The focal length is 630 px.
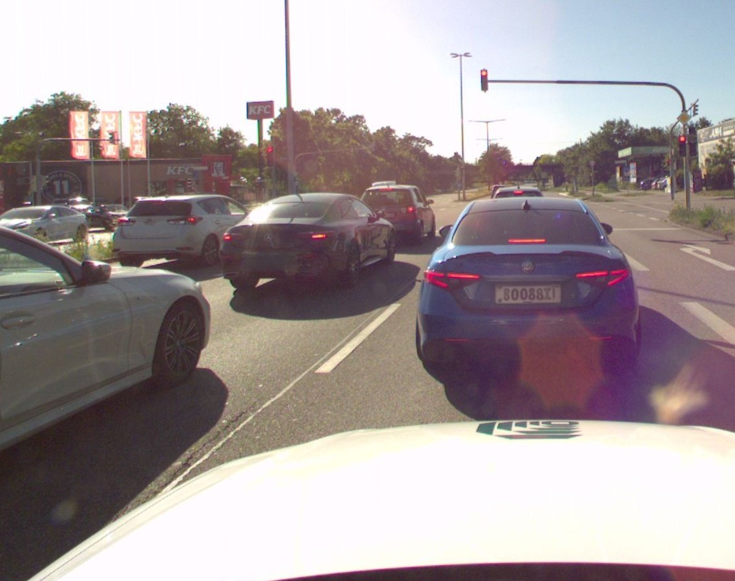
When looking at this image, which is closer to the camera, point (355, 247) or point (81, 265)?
point (81, 265)

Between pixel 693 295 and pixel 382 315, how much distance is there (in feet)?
13.6

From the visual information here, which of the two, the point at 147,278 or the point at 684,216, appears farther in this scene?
the point at 684,216

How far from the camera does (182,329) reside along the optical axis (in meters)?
5.60

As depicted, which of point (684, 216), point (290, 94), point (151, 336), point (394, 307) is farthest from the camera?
point (290, 94)

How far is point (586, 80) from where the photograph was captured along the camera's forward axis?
22.3m

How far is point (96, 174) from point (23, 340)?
3094 inches

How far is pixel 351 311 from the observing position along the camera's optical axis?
8049 mm

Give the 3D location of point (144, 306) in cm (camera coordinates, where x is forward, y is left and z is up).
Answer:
(508, 149, -7)

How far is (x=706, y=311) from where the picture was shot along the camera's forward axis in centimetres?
684

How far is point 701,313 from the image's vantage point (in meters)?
6.74

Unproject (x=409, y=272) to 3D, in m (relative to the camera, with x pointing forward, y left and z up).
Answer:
(11.44, -0.85, 0.32)

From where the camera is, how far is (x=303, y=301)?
913cm

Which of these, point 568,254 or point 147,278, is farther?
point 147,278

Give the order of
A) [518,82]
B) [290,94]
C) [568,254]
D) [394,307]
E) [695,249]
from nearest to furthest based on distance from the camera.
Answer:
1. [568,254]
2. [394,307]
3. [695,249]
4. [518,82]
5. [290,94]

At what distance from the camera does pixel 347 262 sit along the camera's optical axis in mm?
9798

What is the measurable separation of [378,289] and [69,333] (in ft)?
18.2

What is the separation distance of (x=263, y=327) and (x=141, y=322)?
2605mm

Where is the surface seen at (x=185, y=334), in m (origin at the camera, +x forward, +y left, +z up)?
(5.77, 1.38, -0.31)

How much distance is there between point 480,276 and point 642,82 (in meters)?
21.1

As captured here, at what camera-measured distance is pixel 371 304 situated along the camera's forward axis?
8.34m

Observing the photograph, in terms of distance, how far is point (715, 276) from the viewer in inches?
364

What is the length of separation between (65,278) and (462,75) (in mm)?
58974
